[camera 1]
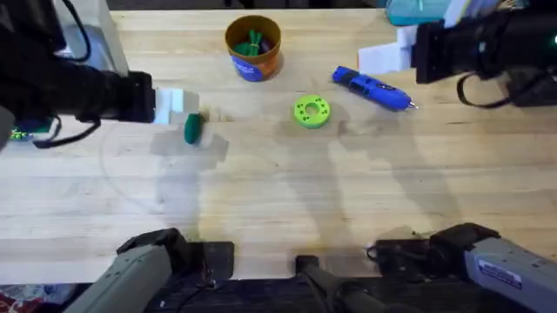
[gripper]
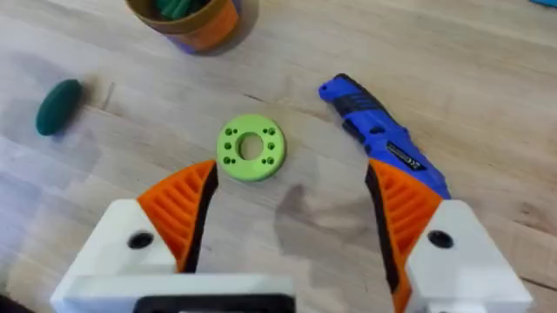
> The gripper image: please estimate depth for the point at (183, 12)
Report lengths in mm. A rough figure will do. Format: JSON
{"estimate_mm": 454}
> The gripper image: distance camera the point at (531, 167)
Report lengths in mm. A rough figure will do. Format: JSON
{"estimate_mm": 413}
